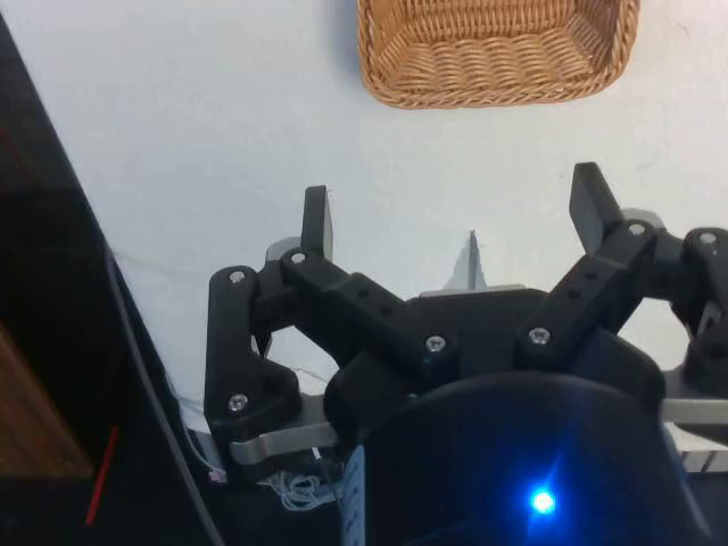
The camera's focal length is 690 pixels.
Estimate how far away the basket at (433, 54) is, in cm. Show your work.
Physical span: about 19.0 cm
Edge pixels: (360, 54), (629, 54)
Span in the image = 629 - 360 = 269 px
Distance = focal length * physical span / span in the image = 690 * 19.0 / 269 = 48.7 cm
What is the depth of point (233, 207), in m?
0.687
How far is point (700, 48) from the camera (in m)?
0.561
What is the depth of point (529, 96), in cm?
51.9
